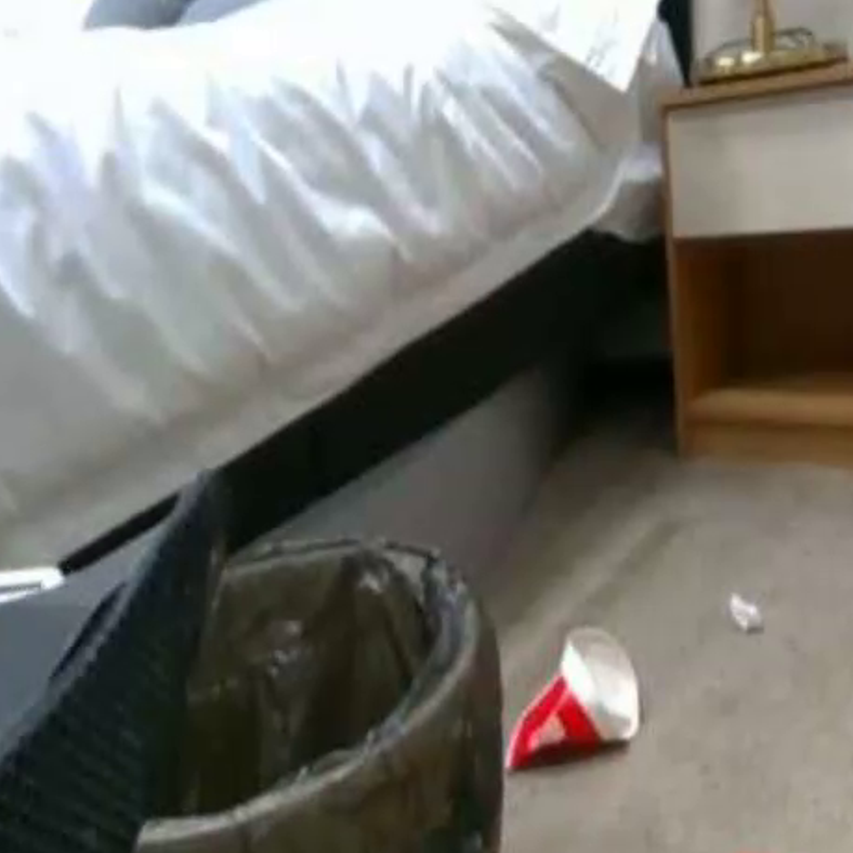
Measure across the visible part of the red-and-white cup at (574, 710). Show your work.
Actual size ≈ 9.0 cm
Endpoints: (542, 691), (627, 741)
Apparent size = √((627 − 542)² + (741 − 691)²) = 99 px
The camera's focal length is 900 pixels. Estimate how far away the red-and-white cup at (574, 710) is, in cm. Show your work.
Distance = focal length × actual size ÷ apparent size = 900 × 9.0 ÷ 99 = 81.8 cm
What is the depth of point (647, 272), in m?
1.463
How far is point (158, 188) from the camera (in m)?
0.712
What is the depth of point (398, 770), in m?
0.410
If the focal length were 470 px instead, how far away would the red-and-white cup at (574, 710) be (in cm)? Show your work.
Distance = focal length × actual size ÷ apparent size = 470 × 9.0 ÷ 99 = 42.7 cm
